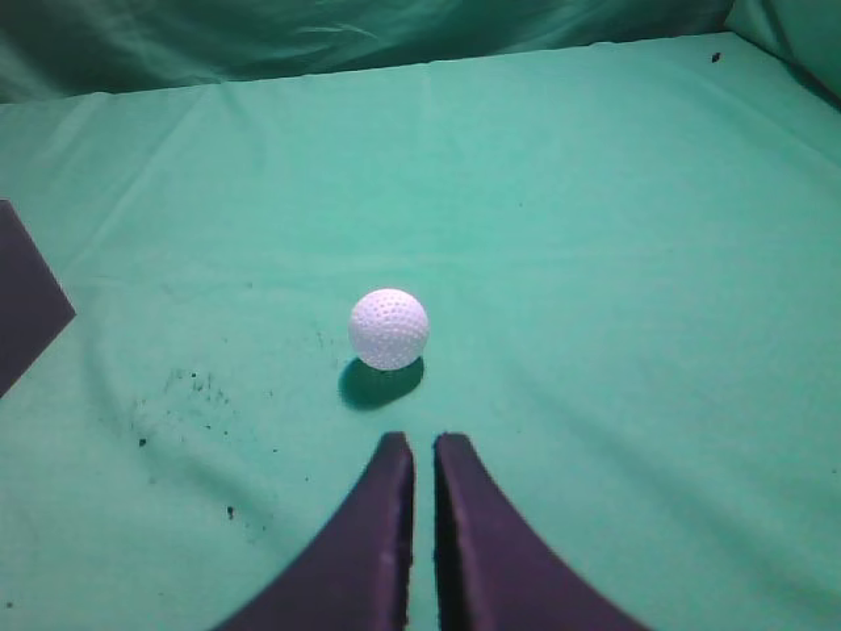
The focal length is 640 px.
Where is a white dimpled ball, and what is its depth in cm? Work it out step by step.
Location: (389, 322)
Edge pixels: (388, 289), (388, 370)
Apparent span = 370 - 289 = 81 px
True span ≈ 3.9 cm
Depth = focal length · true span / apparent span = 640 · 3.9 / 81 = 30.8 cm
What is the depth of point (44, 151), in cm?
61.6
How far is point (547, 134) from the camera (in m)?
0.505
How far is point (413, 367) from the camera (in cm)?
32.4
